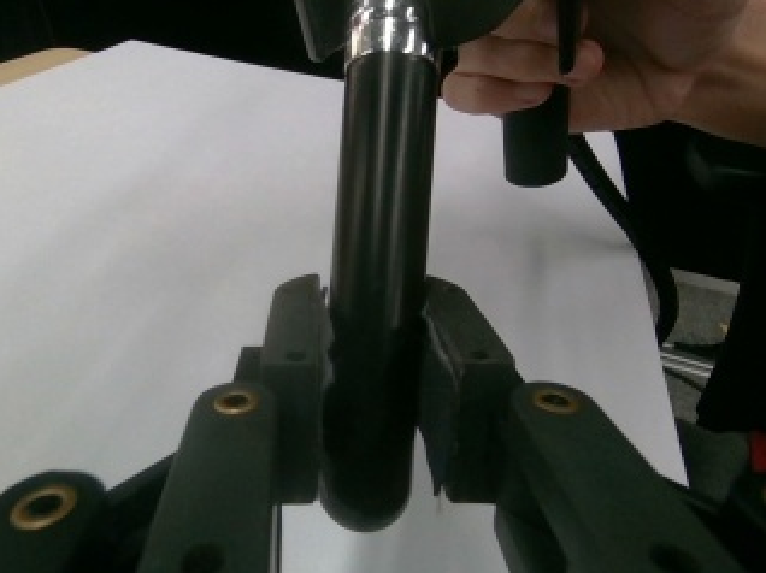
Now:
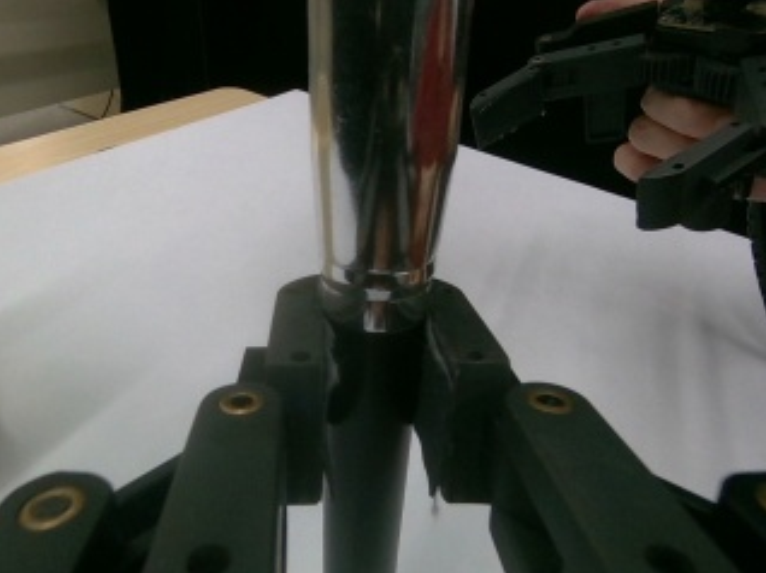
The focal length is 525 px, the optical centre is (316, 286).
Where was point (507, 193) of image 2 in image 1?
hidden
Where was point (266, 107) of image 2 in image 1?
[94, 61]
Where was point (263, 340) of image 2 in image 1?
[75, 307]
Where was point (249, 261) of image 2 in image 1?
[62, 223]
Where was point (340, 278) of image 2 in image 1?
moved
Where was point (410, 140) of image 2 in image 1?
moved
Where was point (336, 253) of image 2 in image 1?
moved
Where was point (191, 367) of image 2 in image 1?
out of view
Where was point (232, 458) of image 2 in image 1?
on the gripper
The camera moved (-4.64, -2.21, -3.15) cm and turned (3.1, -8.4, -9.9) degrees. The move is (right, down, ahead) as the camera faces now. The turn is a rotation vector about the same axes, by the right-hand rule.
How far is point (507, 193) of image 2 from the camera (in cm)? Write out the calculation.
In image 1: hidden, so can't triangulate
Depth ≈ 46.9 cm
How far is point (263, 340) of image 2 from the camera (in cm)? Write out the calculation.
In image 1: (75, 307)
Lens distortion: small
Corrected for the turn = (75, 307) rotated by (-3.1, 8.4, 9.9) degrees = (160, 300)
Shift in x = 160 - 263 = -103 px
Pixels from centre = 160 - 316 = -156 px
Depth = (focal length * move right - pixels from centre * move ahead) / shift = (525 * (-4.64) - (-156) * (-3.15)) / (-103) = (-2436 - 491.4) / (-103) = -2927.4 / (-103) = 28.4 cm
